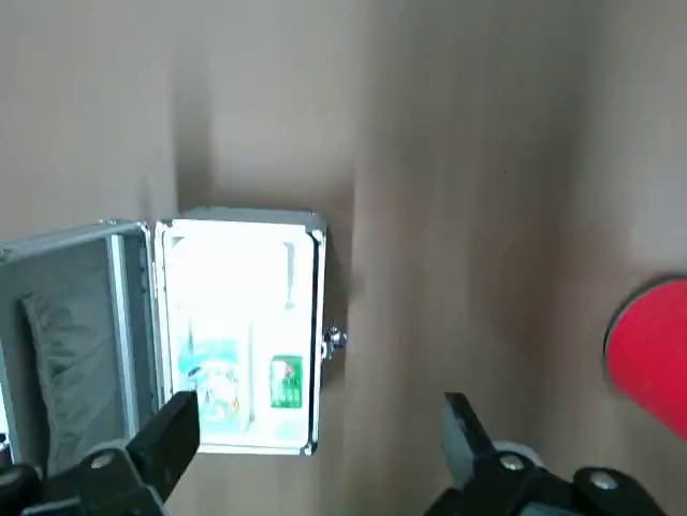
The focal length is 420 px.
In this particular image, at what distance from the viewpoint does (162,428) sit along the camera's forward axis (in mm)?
115

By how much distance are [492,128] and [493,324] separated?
25.1 cm

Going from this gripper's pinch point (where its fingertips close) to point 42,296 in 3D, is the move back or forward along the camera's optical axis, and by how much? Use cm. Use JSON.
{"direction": "forward", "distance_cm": 14.9}

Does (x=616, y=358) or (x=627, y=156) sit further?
(x=616, y=358)

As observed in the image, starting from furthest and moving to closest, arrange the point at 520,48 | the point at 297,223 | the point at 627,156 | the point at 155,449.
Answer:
the point at 627,156
the point at 520,48
the point at 297,223
the point at 155,449

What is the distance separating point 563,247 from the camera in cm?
53.3

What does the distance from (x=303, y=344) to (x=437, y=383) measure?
232 millimetres

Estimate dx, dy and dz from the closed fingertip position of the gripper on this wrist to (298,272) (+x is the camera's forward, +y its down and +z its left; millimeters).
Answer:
(260, -42, 38)

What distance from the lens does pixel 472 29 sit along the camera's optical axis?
0.466 meters

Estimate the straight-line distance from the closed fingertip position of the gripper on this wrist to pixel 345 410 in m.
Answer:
0.452

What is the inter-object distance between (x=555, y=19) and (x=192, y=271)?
48.3cm

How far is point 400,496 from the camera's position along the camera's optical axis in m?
0.620

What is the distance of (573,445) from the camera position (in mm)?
608

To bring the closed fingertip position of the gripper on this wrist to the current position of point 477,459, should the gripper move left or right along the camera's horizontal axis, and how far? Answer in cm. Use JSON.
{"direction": "right", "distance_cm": 4.1}

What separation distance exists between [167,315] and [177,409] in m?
0.317

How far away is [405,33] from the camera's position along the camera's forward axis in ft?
1.527

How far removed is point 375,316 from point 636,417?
416mm

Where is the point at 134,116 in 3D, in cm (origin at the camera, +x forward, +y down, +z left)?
(47.8, -17.0, 24.3)

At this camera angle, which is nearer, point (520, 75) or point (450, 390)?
point (520, 75)

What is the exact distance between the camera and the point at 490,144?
1.634 ft

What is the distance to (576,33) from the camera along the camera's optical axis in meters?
0.471

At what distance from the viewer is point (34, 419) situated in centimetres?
30.0

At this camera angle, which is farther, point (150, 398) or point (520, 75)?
point (520, 75)

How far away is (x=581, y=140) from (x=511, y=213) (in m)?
0.118

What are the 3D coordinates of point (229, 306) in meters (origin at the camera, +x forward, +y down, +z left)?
(0.414, 0.043, 0.116)

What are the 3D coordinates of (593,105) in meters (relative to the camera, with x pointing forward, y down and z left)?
(0.491, -0.188, -0.295)

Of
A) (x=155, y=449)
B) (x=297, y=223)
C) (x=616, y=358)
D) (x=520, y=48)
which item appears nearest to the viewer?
(x=155, y=449)
